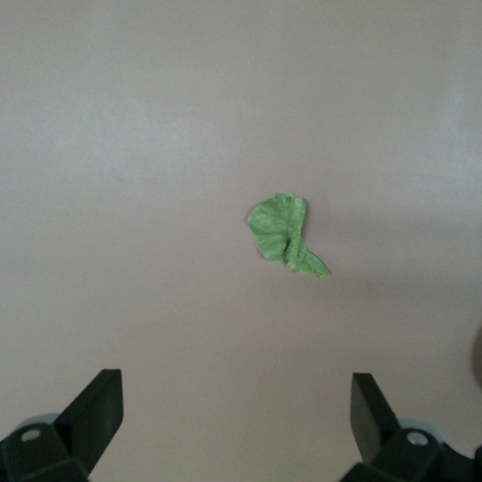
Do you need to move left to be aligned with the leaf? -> nope
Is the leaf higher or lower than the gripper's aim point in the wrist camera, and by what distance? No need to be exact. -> The TCP, moving up or down in the tool frame to center on the leaf, needs to go 61 mm up.
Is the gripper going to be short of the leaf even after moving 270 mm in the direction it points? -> yep
